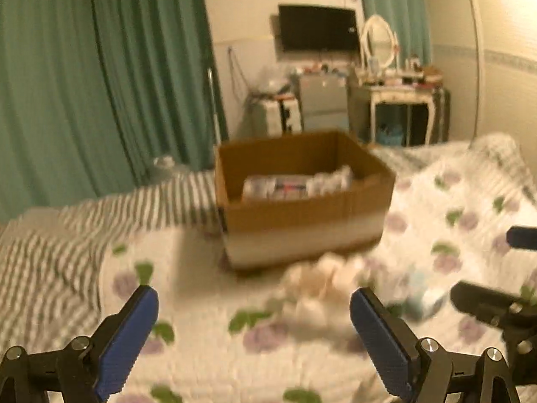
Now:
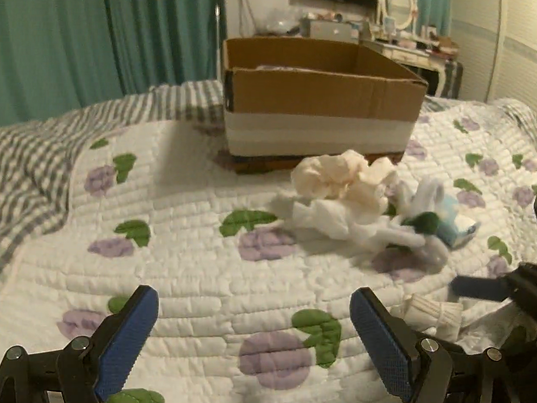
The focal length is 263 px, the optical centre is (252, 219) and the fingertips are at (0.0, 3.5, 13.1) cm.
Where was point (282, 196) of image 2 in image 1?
[275, 298]
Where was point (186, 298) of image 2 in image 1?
[207, 384]
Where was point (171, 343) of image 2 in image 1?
out of view
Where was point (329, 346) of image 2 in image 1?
out of view
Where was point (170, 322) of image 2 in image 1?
[198, 402]
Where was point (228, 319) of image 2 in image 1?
[238, 397]
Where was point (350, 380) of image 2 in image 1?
out of view
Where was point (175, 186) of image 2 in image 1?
[189, 292]
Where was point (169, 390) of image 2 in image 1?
out of view
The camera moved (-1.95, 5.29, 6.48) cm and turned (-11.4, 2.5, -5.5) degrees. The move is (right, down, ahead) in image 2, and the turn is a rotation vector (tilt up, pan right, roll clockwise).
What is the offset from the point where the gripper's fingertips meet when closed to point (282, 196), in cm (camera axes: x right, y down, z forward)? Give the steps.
Match in image 1: (275, 298)
Lens distortion: small
Without the rotation = (275, 298) rotated by (11.4, -2.5, 5.5) degrees = (258, 245)
Shift in y = 245 − 196 = 49 px
Pixels from centre = 245 − 219 = 26 px
Depth = (focal length × move down − pixels from centre × move ahead) ÷ shift = (263 × 5.29 − 26 × 6.48) ÷ 49 = (1391.27 − 168.48) ÷ 49 = 1222.79 ÷ 49 = 25.0 cm
Right of the camera = (x − centre x) × depth ÷ focal length = (282 − 252) × 25.0 ÷ 263 = 2.9 cm
Down from the camera = (y − centre y) × depth ÷ focal length = (196 − 219) × 25.0 ÷ 263 = -2.2 cm
From the fingertips = (right, down, depth) − fingertips = (2.9, -2.2, 25.0) − (0.0, 3.5, 13.1) = (2.9, -5.7, 11.9) cm
Between the fingers? no
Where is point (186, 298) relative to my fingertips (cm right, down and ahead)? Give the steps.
Match in image 1: (207, 384)
Lens distortion: too large to triangulate
Depth ≈ 16.7 cm
Right of the camera ≈ -4.4 cm
Down from the camera ≈ 5.3 cm
From the fingertips = (right, down, depth) − fingertips = (-4.4, 5.3, 16.7) − (0.0, 3.5, 13.1) = (-4.4, 1.8, 3.6) cm
Between the fingers? no
